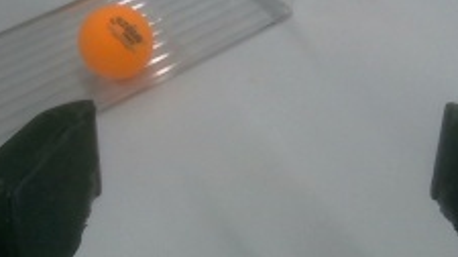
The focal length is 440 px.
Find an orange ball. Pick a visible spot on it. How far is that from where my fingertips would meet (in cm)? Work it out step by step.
Where the fingertips would meet: at (260, 119), depth ~ 11.2 cm
Orange ball: at (117, 35), depth ~ 22.5 cm
Forward = object depth - fingertip depth = 22.5 - 11.2 = 11.3 cm
Right of the fingertips ~ -6.4 cm
Down from the fingertips ~ -3.6 cm
Total distance = sqrt(forward**2 + right**2 + down**2) = sqrt(11.3**2 + (-6.4)**2 + (-3.6)**2) = 13.5 cm
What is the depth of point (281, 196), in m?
0.209
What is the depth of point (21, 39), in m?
0.188
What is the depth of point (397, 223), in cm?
19.8
